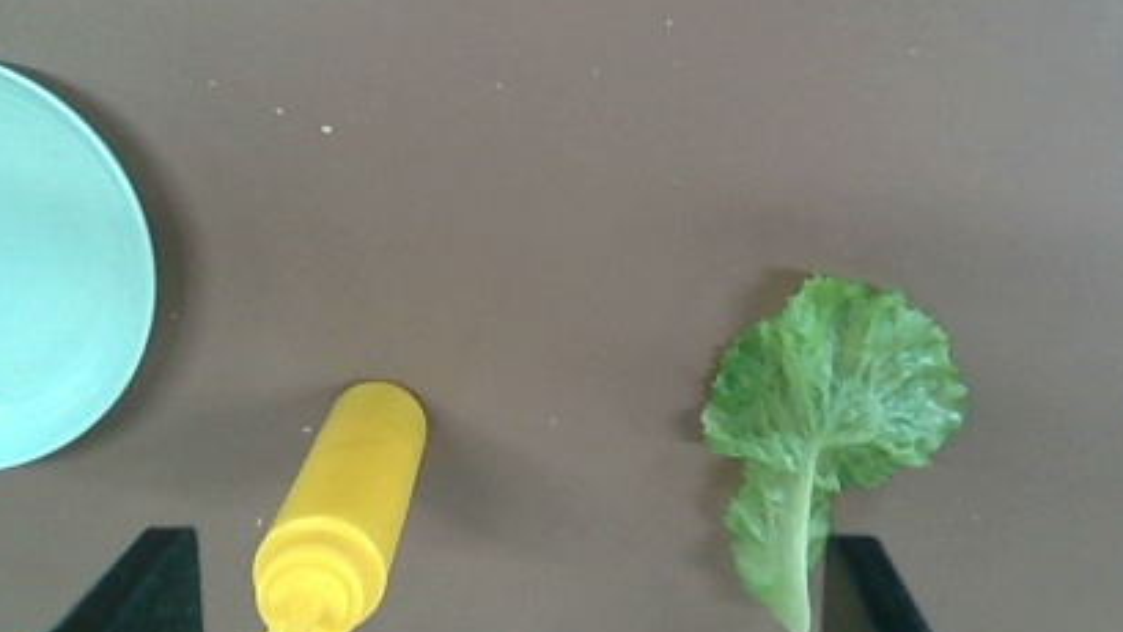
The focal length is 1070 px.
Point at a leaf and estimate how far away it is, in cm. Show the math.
Pixel: (833, 402)
Opposite edges: (730, 545), (906, 299)
Size in the image = sqrt((906 - 730)^2 + (545 - 299)^2) = 302 px
Actual size: about 14.6 cm
Distance from the camera = focal length * actual size / size in the image = 1070 * 14.6 / 302 = 51.7 cm
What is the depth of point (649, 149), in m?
0.496
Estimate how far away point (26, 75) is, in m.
0.482
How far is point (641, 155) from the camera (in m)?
0.496
